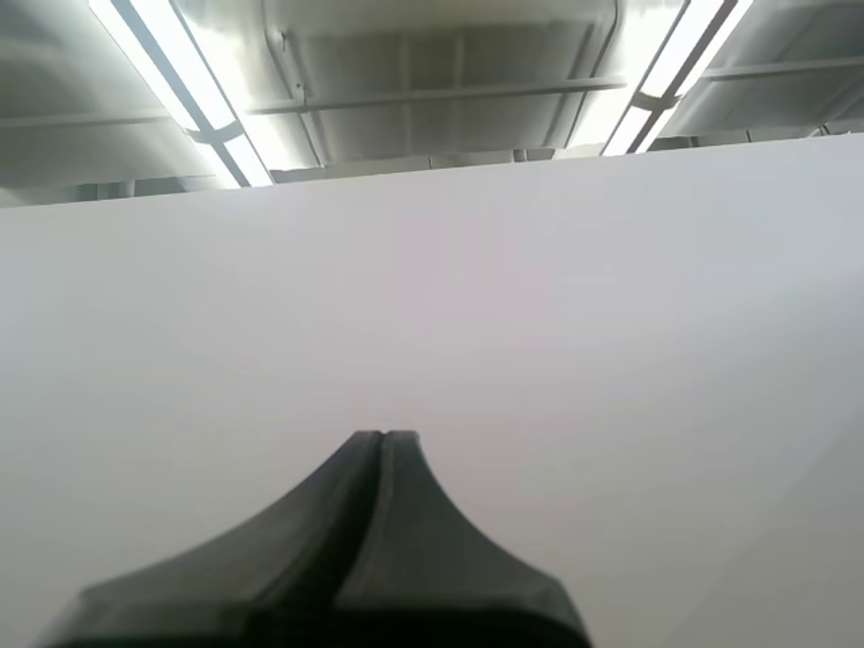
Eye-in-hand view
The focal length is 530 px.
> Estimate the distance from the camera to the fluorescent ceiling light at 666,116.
roughly 90.7 inches
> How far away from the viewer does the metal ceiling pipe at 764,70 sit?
roughly 92.0 inches
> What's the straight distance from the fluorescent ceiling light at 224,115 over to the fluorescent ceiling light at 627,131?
roughly 69.8 inches
